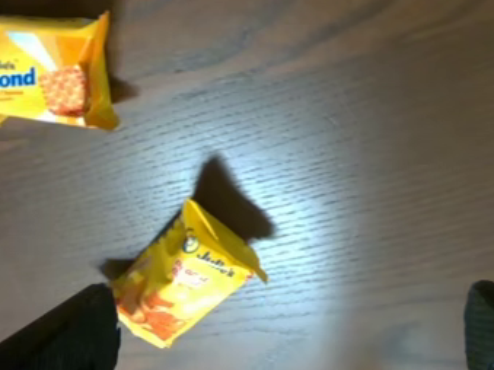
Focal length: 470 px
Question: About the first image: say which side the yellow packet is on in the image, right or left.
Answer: Left.

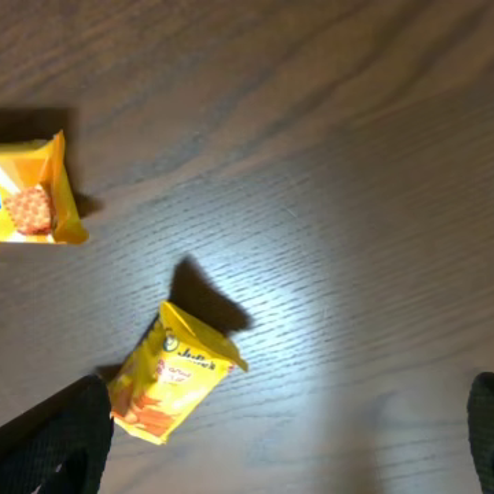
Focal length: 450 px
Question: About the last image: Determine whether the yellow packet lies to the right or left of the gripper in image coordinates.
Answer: Left.

